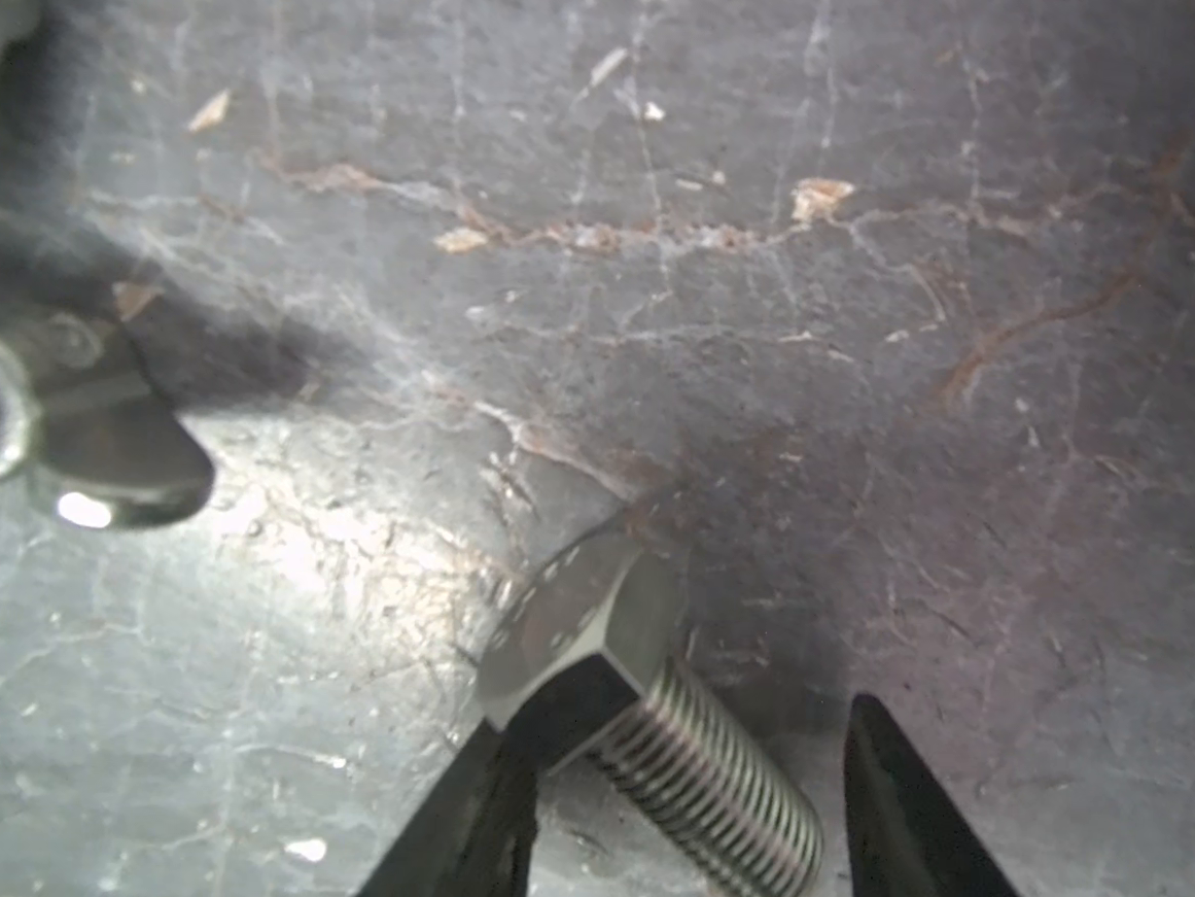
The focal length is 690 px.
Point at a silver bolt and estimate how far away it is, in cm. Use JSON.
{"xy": [587, 683], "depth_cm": 7.7}
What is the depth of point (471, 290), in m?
0.09
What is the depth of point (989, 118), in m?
0.09
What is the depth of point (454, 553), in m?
0.09
